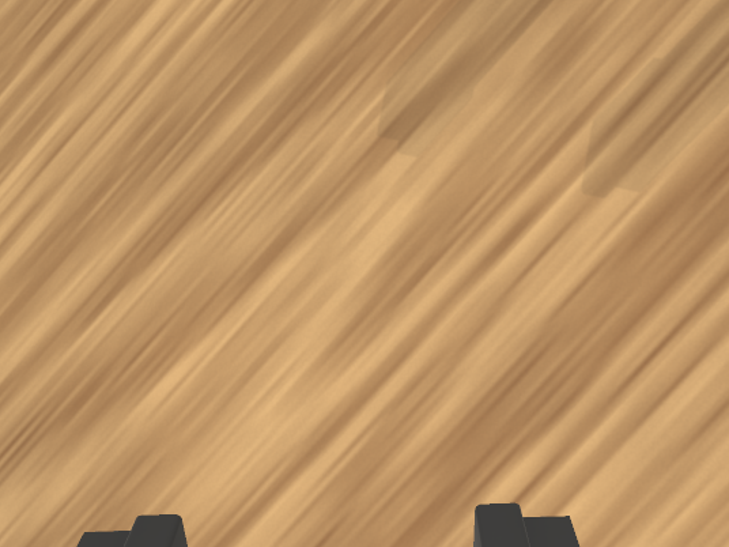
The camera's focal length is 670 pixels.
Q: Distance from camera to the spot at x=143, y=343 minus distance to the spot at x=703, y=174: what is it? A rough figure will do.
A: Around 33 millimetres
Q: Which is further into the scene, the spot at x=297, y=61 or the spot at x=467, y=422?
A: The spot at x=297, y=61
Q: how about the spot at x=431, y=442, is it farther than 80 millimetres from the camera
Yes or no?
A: Yes
